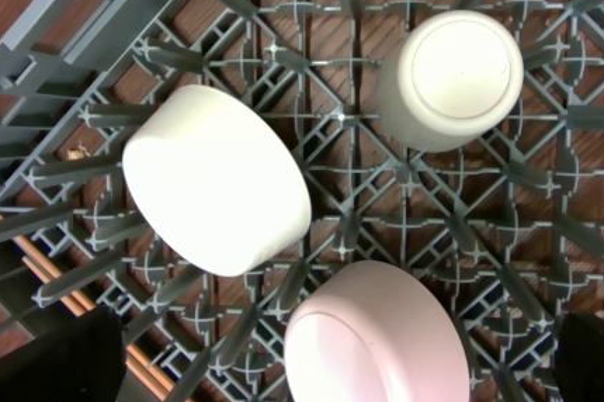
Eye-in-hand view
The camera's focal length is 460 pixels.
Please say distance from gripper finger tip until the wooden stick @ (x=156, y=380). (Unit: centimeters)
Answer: Estimated at 32.1 cm.
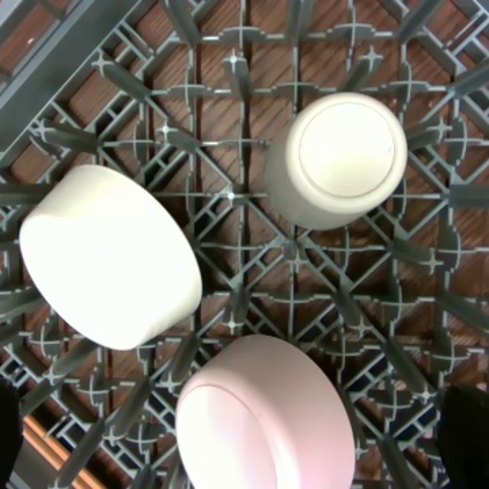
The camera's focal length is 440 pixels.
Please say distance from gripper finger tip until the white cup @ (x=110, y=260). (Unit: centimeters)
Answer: Estimated at 15.4 cm.
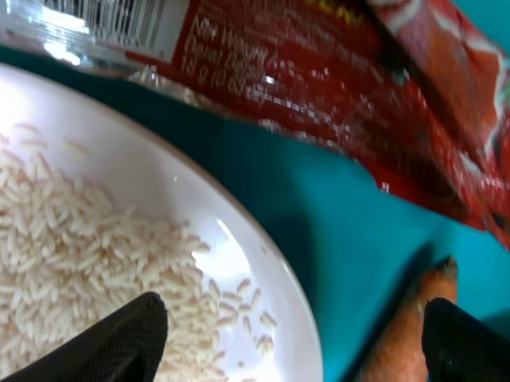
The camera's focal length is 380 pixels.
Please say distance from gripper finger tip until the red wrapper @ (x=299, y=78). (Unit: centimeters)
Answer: Estimated at 5.7 cm.
